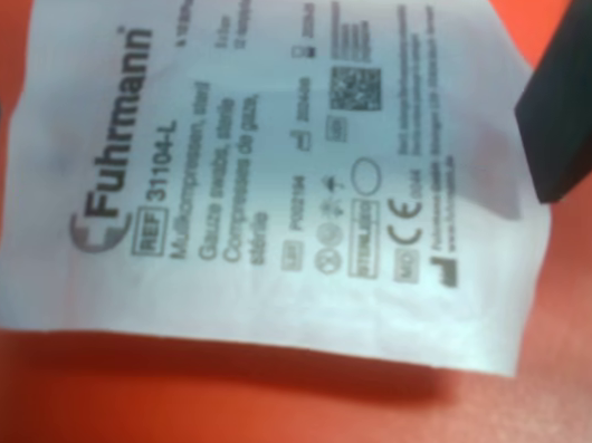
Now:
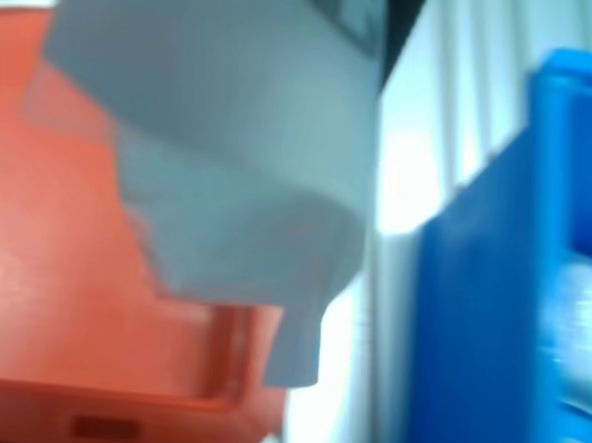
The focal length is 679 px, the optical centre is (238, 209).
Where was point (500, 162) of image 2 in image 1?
out of view
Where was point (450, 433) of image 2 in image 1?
out of view
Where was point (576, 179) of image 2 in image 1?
out of view
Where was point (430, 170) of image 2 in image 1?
out of view
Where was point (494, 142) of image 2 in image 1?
out of view
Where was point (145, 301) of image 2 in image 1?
out of view
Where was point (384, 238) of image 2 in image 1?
out of view
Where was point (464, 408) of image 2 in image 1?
out of view
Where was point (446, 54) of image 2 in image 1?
out of view
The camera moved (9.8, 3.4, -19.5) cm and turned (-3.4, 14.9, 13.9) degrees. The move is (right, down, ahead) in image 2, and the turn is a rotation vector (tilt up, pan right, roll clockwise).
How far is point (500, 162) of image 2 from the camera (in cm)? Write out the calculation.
Match in image 1: out of view, so can't triangulate
Depth ≈ 23.7 cm
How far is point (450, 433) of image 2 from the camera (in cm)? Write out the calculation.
Match in image 1: out of view, so can't triangulate
Depth ≈ 24.6 cm
